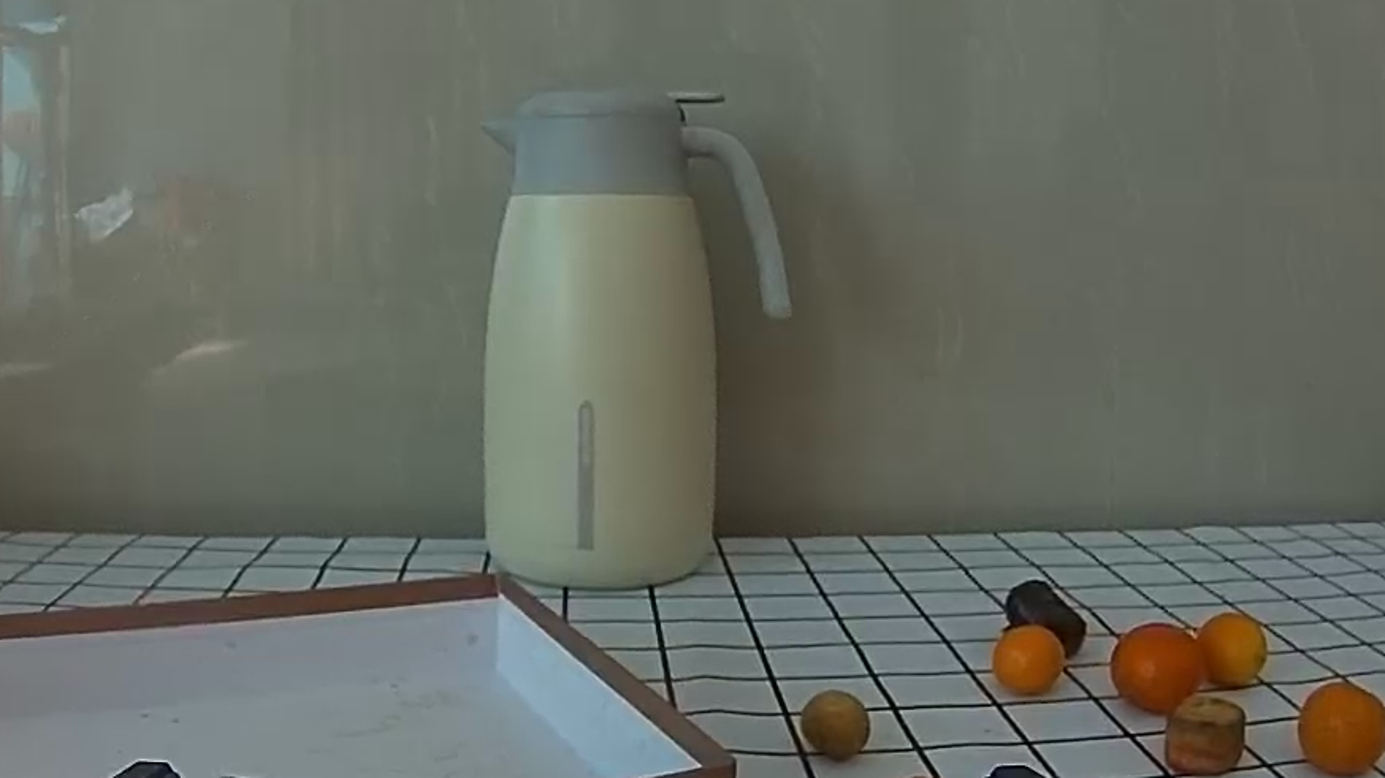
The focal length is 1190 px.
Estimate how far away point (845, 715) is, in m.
0.439
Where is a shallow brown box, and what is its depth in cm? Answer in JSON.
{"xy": [412, 770], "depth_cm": 43.2}
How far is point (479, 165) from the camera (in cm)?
74.6
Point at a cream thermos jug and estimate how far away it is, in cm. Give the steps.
Pixel: (598, 300)
Edges: (635, 585), (638, 96)
Apparent size = sqrt((638 - 635)**2 + (585 - 96)**2) = 489 px
Real size ~ 26.7 cm
Distance = focal length * real size / apparent size = 1190 * 26.7 / 489 = 65.0 cm
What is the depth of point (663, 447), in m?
0.645
